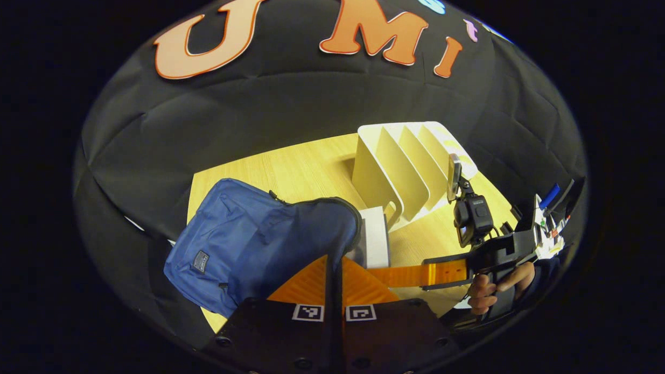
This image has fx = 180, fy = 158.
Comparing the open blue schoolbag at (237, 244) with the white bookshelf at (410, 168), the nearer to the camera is the open blue schoolbag.
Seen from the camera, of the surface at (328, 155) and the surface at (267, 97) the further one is the surface at (328, 155).
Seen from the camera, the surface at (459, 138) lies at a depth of 105.9 cm.
